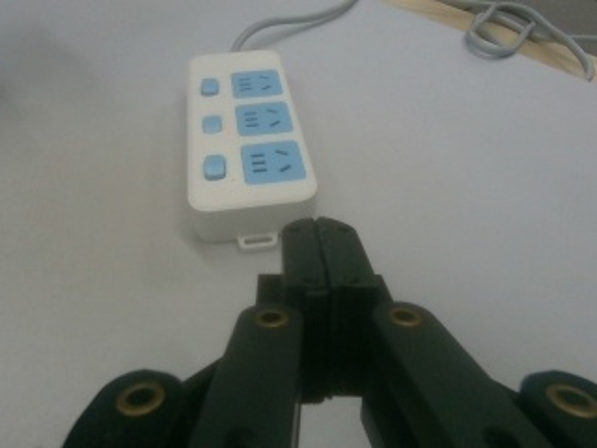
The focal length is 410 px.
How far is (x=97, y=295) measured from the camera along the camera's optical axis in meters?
0.21

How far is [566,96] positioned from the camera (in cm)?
34.1

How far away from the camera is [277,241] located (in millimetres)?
228

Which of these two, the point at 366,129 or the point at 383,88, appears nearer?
the point at 366,129

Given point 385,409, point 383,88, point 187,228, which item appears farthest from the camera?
point 383,88

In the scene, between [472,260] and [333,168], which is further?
[333,168]

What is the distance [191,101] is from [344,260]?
0.22m

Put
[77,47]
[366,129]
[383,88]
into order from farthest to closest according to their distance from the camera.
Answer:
[77,47], [383,88], [366,129]

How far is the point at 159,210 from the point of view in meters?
0.25

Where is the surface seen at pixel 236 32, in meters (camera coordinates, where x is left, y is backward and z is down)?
(0.062, -0.397, -0.189)

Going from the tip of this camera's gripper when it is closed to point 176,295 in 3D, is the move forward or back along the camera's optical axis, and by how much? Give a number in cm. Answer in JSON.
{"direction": "forward", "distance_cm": 9.7}

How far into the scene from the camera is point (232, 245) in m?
0.23

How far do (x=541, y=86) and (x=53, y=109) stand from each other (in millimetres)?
402

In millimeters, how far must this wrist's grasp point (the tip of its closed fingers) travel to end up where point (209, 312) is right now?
111

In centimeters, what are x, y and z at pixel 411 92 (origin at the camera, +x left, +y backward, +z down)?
(-9.3, -33.8, -10.8)

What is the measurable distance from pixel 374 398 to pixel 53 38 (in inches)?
17.73

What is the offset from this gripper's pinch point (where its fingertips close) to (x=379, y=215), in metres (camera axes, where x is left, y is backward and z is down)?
(-0.046, -0.138, -0.012)

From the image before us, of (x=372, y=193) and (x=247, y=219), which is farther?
(x=372, y=193)

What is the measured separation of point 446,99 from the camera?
333 mm

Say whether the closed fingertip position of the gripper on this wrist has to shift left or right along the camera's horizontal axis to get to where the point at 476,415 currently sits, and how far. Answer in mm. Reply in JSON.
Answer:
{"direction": "right", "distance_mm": 19}

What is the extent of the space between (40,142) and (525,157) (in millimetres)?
346

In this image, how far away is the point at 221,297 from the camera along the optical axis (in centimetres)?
21.0

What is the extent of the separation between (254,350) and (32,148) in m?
0.29

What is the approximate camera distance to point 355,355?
8.1cm

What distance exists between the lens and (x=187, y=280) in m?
0.22

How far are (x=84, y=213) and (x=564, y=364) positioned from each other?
271 mm

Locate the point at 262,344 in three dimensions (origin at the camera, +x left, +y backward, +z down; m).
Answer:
(0.006, -0.065, 0.019)
